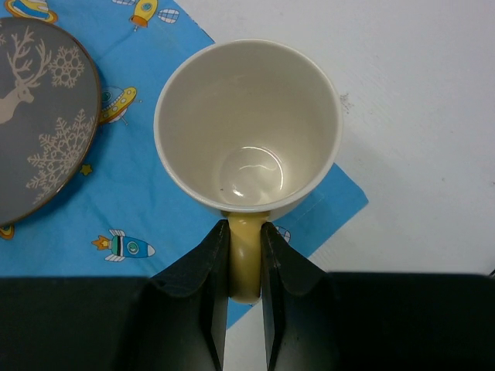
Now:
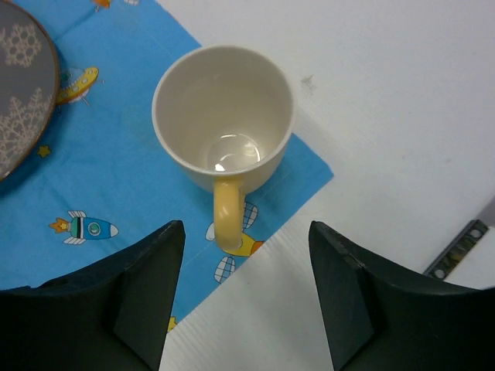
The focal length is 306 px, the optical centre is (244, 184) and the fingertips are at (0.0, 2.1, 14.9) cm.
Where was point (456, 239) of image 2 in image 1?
out of view
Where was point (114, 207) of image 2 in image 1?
[151, 227]
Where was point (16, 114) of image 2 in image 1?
[62, 133]
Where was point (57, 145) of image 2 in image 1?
[98, 164]
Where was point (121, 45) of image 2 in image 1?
[157, 65]
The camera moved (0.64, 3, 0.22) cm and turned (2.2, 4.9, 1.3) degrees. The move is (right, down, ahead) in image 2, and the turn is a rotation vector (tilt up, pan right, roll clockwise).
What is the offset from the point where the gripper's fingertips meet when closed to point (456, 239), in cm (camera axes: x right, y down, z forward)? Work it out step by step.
Match in image 1: out of view, so can't triangulate
Depth by eye: about 24.8 cm
Right of the camera: about 17.4 cm
Down from the camera: about 4.5 cm
From the fingertips = (right, down, depth) - fingertips = (17.4, 4.5, 24.8) - (0.0, 2.1, 14.9) = (17.4, 2.4, 9.9) cm
If I closed now, would that point be between the fingertips? no
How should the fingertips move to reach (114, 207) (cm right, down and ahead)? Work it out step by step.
Match in image 1: (151, 227)
Lens distortion: small
Without the rotation = (151, 227) rotated by (-2.2, -4.9, -1.3) degrees = (122, 243)
Shift in y = 243 - 207 = 36 px
Pixels from centre = 243 - 184 = 59 px
Depth = (focal length * move down - pixels from centre * move ahead) / shift = (306 * 3 - 59 * 0.22) / 36 = (918 - 12.98) / 36 = 905.02 / 36 = 25.1 cm
Right of the camera = (x - centre x) * depth / focal length = (114 - 244) * 25.1 / 306 = -10.7 cm
Down from the camera = (y - centre y) * depth / focal length = (207 - 184) * 25.1 / 306 = 1.9 cm
From the fingertips = (right, down, depth) - fingertips = (-10.7, 1.9, 25.1) - (0.0, 2.1, 14.9) = (-10.7, -0.2, 10.2) cm
If I closed now, would that point be between the fingertips? no
